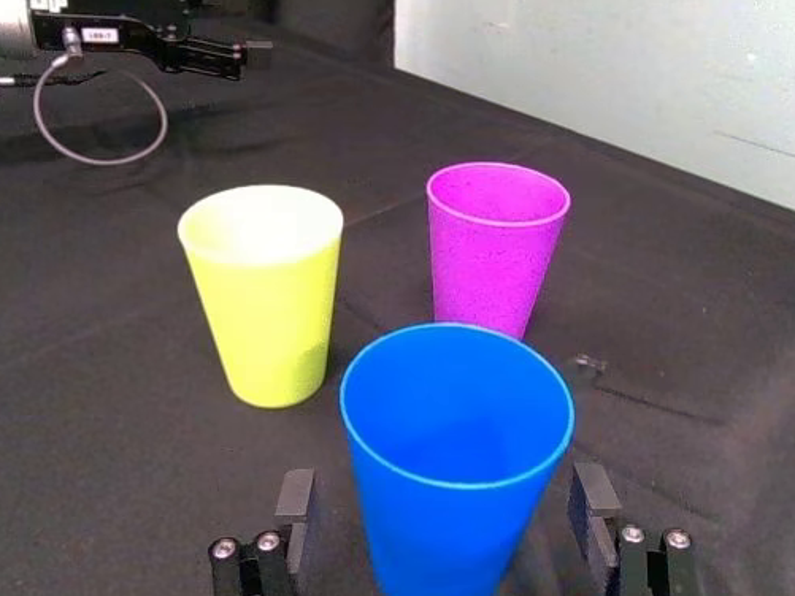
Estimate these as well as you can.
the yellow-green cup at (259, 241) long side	9.5 centimeters
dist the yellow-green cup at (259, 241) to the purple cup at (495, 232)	10.3 centimeters
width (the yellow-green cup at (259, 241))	5.1 centimeters
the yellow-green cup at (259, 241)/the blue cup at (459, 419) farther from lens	the yellow-green cup
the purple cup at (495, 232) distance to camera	25.4 centimeters
